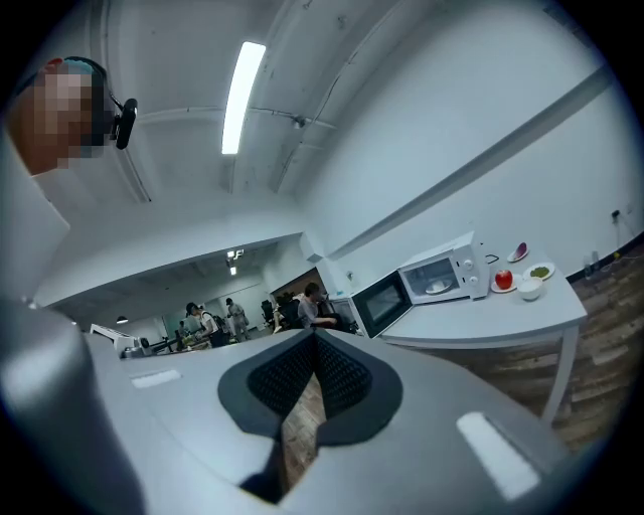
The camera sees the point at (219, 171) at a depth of 2.2 metres.
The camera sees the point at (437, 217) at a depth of 1.4 metres.
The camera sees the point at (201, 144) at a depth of 1.6 metres.
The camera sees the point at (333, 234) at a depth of 2.6 metres.
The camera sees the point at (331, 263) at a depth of 3.0 metres.
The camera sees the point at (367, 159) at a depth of 1.7 metres.
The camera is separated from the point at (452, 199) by 1.2 metres.
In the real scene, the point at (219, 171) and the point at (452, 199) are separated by 3.4 metres, point to point.
